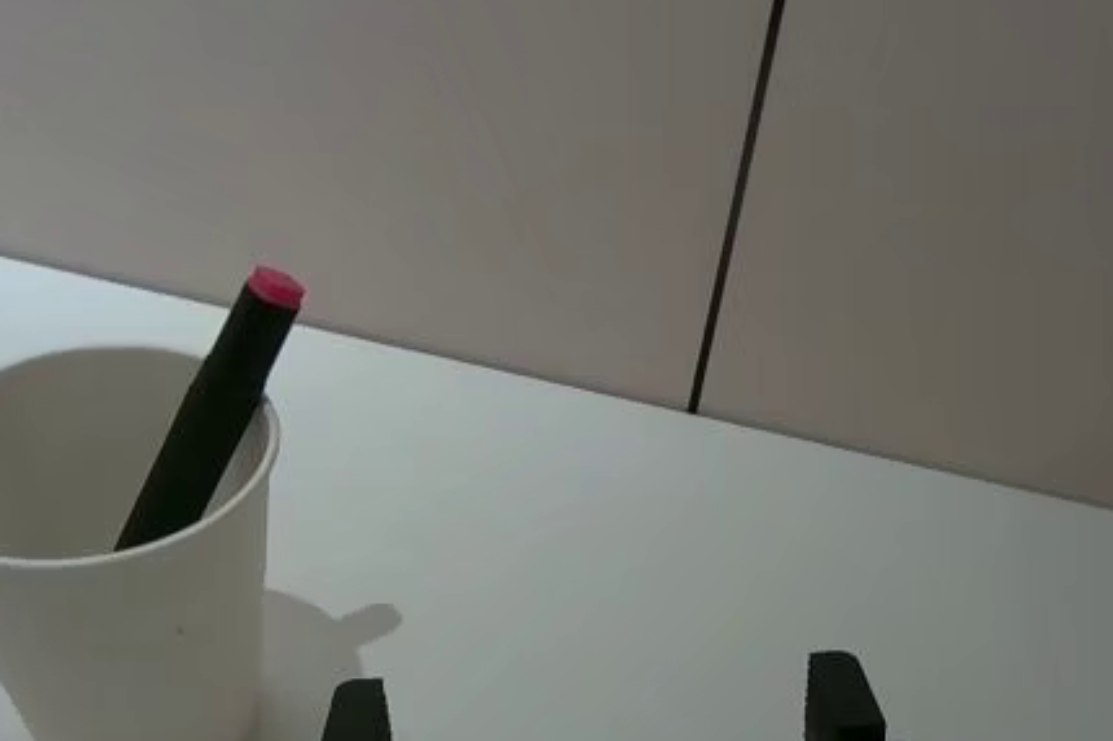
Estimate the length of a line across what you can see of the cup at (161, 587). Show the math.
Physical span ≈ 13.0 cm
Endpoints: (21, 363), (248, 725)
Span in pixels = √((248 − 21)² + (725 − 363)²) = 427 px
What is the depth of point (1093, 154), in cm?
37.5
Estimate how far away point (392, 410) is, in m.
0.476
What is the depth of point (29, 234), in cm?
52.6
